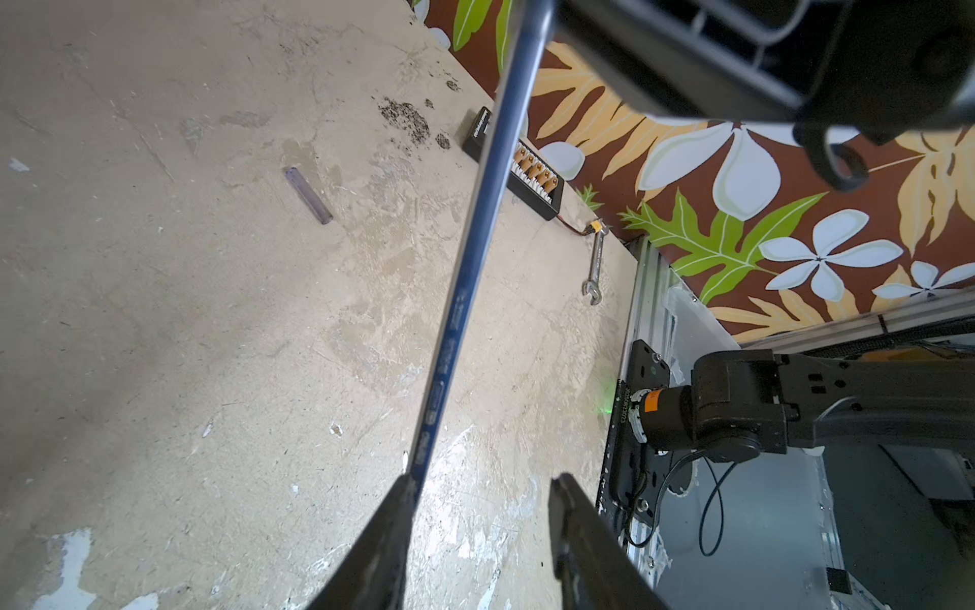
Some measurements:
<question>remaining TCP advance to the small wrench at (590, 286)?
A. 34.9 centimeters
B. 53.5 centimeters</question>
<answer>A</answer>
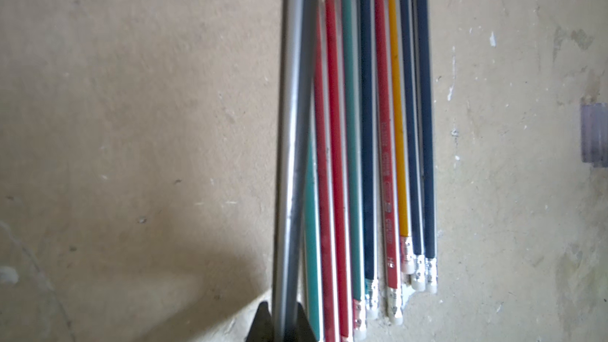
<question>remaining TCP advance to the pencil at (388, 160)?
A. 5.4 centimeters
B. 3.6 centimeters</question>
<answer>A</answer>
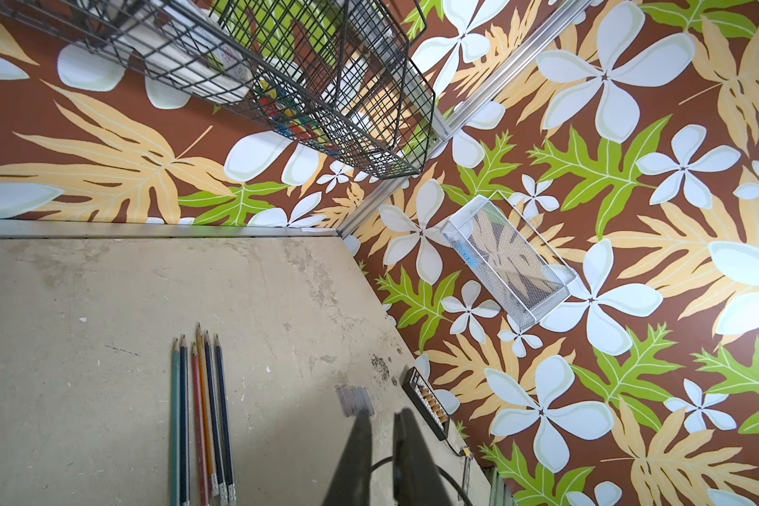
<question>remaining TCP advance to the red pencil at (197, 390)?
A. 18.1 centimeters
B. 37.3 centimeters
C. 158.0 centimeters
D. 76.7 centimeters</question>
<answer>A</answer>
